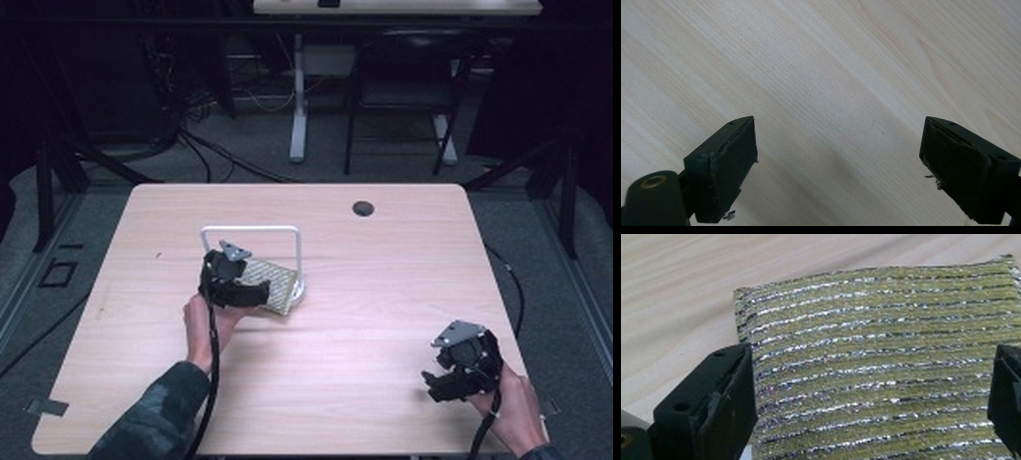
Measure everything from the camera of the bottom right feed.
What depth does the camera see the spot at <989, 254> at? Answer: 20.0 cm
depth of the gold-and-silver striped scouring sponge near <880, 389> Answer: 12.6 cm
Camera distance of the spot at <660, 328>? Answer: 20.0 cm
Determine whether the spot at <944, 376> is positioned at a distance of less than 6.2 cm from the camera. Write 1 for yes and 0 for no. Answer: 0
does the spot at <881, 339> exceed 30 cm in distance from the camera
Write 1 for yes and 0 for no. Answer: 0
